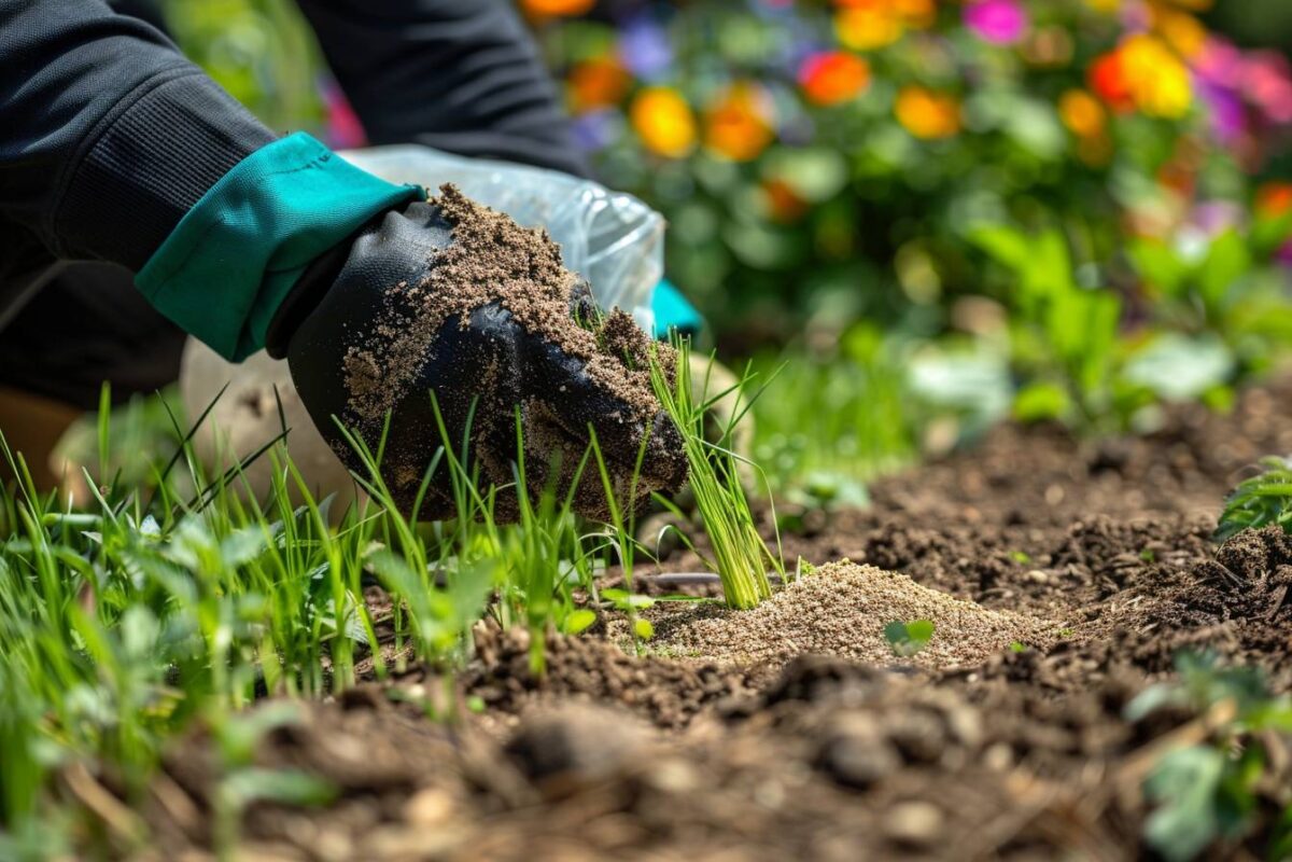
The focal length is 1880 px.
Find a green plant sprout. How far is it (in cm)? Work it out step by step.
Position in the image: (718, 485)
Opposite edges: (677, 343), (757, 601)
Apparent span = √((757 - 677)² + (601 - 343)²) = 270 px
Real span ≈ 9.1 cm
Depth = focal length · real span / apparent span = 1880 · 9.1 / 270 = 63.4 cm
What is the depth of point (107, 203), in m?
0.63
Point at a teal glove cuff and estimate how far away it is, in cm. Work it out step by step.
Position in the image: (258, 240)
Opposite edges: (166, 316), (351, 166)
Apparent span = √((351 - 166)² + (316 - 166)²) = 238 px
Real span ≈ 7.8 cm
Depth = focal length · real span / apparent span = 1880 · 7.8 / 238 = 61.6 cm
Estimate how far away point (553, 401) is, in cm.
60.9
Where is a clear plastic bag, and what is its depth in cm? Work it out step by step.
Position in the image: (553, 207)
Opposite edges: (343, 153), (661, 269)
Apparent span = √((661 - 343)² + (269 - 153)²) = 338 px
Real span ≈ 13.8 cm
Depth = focal length · real span / apparent span = 1880 · 13.8 / 338 = 76.8 cm
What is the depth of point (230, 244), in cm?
61.3
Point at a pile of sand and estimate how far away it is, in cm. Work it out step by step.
Position in the image: (851, 622)
Opposite edges: (660, 626), (1052, 622)
Apparent span = √((1052 - 660)² + (626 - 622)²) = 392 px
Real span ≈ 12.8 cm
Depth = focal length · real span / apparent span = 1880 · 12.8 / 392 = 61.4 cm
